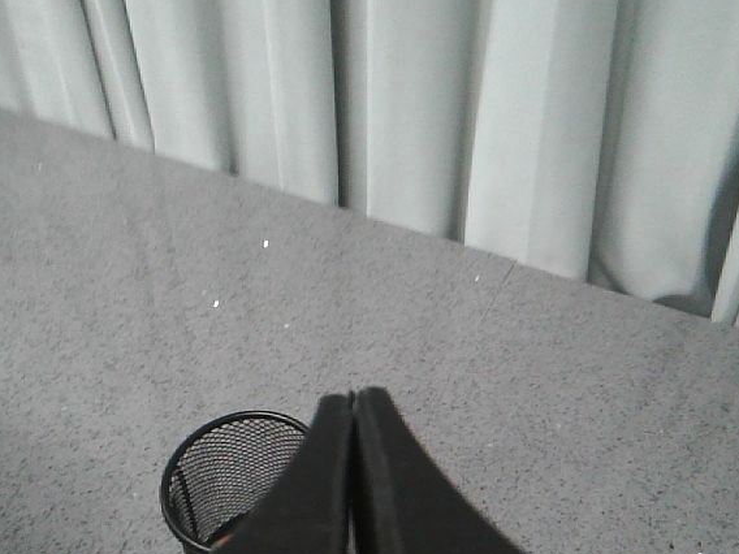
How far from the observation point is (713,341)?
22.41 inches

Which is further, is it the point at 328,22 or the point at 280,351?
the point at 328,22

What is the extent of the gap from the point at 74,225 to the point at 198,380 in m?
0.287

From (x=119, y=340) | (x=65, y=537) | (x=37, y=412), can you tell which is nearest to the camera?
(x=65, y=537)

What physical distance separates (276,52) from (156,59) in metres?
0.175

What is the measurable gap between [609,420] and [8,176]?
0.719 metres

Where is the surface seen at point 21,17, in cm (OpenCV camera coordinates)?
(-44.8, -33.4, 81.3)

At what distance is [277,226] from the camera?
2.296 feet

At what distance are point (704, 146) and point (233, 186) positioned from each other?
19.64 inches

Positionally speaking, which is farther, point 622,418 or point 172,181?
point 172,181

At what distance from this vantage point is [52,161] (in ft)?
2.632

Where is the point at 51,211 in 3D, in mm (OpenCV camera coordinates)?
(-358, -74, 713)

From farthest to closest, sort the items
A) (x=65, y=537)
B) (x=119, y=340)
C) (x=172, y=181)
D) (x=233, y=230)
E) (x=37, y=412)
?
1. (x=172, y=181)
2. (x=233, y=230)
3. (x=119, y=340)
4. (x=37, y=412)
5. (x=65, y=537)

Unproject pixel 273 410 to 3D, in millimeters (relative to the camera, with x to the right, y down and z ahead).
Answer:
(-74, 104, 496)

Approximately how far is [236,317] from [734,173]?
0.459 metres

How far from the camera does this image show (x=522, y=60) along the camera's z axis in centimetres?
56.2

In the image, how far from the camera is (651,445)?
479mm

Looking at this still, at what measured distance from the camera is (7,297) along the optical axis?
0.595 metres

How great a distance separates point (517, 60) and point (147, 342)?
40.7 cm

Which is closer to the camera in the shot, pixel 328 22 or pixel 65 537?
pixel 65 537

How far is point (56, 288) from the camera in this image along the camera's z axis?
60.8 cm

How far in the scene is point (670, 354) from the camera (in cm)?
55.6

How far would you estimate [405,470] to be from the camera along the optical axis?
8.4cm
